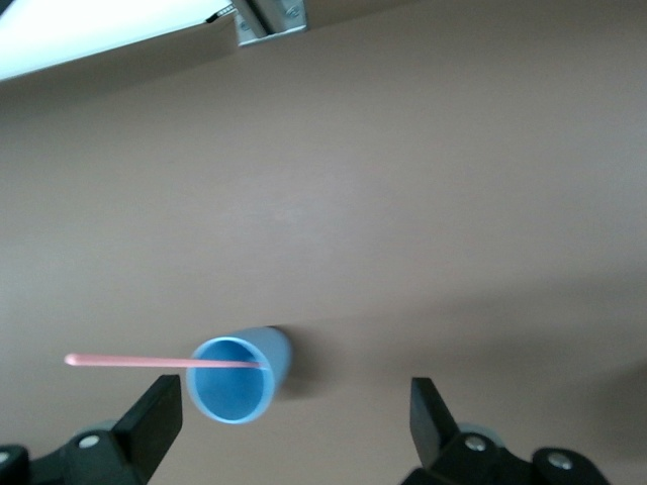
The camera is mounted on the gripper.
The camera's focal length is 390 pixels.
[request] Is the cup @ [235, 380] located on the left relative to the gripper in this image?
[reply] yes
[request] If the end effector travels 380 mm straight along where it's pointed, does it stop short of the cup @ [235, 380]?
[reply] no
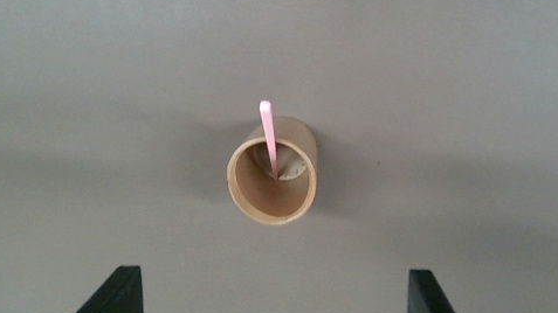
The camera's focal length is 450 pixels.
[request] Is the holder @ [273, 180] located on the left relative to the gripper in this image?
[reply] yes
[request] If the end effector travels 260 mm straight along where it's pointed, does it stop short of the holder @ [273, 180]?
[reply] yes
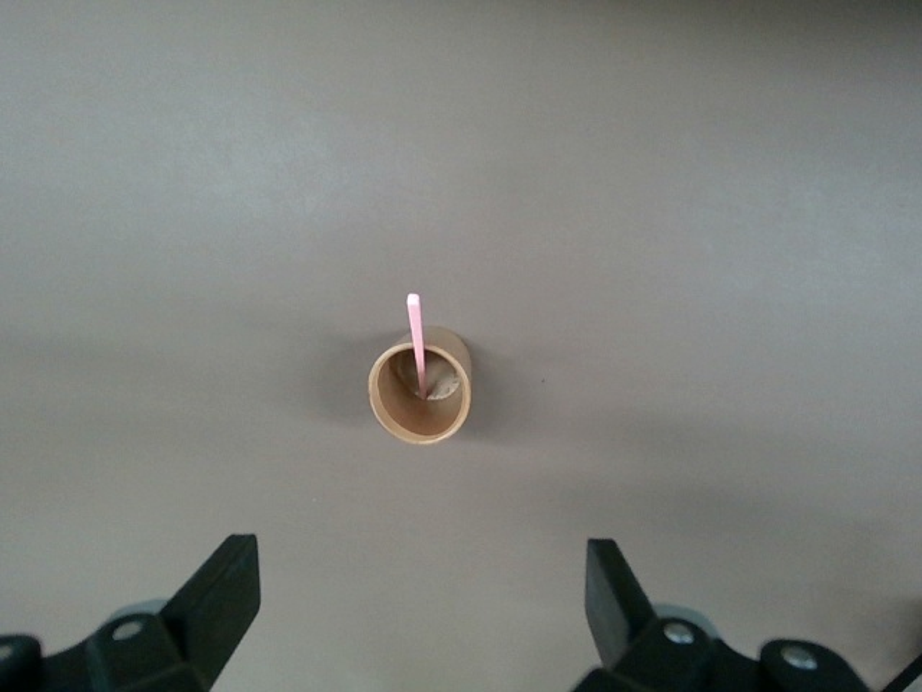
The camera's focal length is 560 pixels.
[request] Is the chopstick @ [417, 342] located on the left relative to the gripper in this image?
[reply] yes
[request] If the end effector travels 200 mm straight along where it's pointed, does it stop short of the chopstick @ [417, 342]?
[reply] yes
